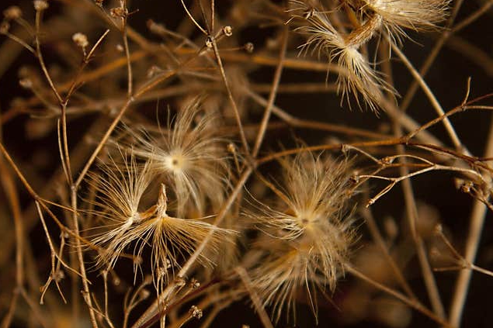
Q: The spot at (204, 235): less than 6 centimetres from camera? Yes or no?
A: no
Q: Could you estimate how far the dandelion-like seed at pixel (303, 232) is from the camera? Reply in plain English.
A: The dandelion-like seed at pixel (303, 232) is at a depth of 9.2 centimetres.
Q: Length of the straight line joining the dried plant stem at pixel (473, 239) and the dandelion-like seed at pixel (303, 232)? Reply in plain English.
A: The distance from the dried plant stem at pixel (473, 239) to the dandelion-like seed at pixel (303, 232) is 2.9 centimetres.
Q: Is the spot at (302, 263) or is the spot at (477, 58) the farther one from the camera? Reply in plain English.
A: In this photo, of the spot at (302, 263) and the spot at (477, 58), the more distant one is the spot at (477, 58).
